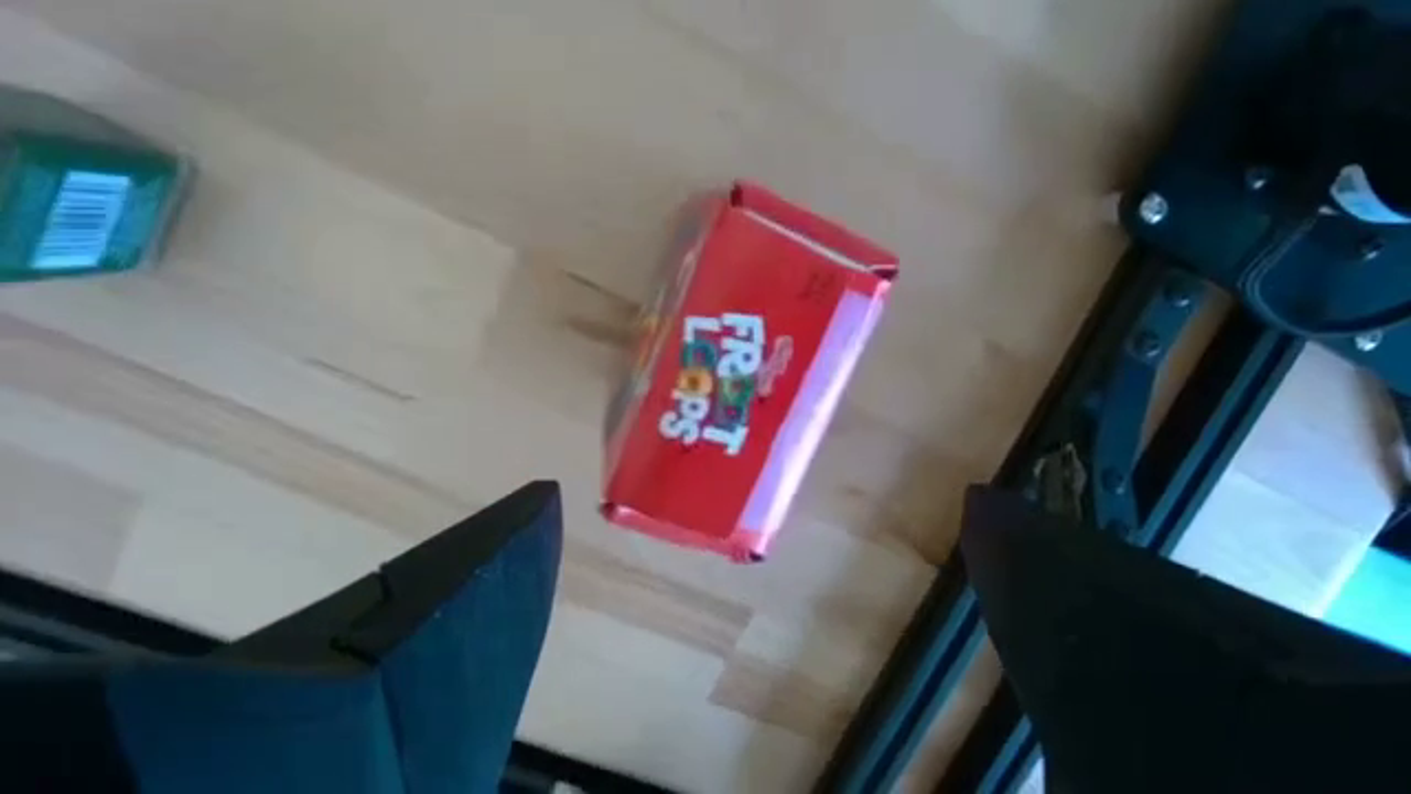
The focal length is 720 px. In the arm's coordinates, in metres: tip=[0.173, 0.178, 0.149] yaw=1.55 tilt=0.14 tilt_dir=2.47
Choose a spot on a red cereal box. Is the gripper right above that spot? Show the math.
Red cereal box: pixel (746, 369)
Going straight down, the gripper lands at: (736, 435)
Offset right in the picture ≈ 0.002 m
Offset up in the picture ≈ 0.014 m
Picture right, in the arm's axes = (cos(yaw), sin(yaw)) = (cos(1.55), sin(1.55)) = (0.021, 1.000)
Picture up, in the arm's axes = (-sin(yaw), cos(yaw)) = (-1.000, 0.021)
Move = offset right × picture right + offset up × picture up = 0.002 × (0.021, 1.000) + 0.014 × (-1.000, 0.021) = (-0.014, 0.002) m
New position = tip + move = (0.173, 0.178) + (-0.014, 0.002) = (0.159, 0.180) m
Length of the move = √((-0.014)² + 0.002²) = 0.014 m
Lined up (within 0.02 m)? 0.014 < 0.02, so yes
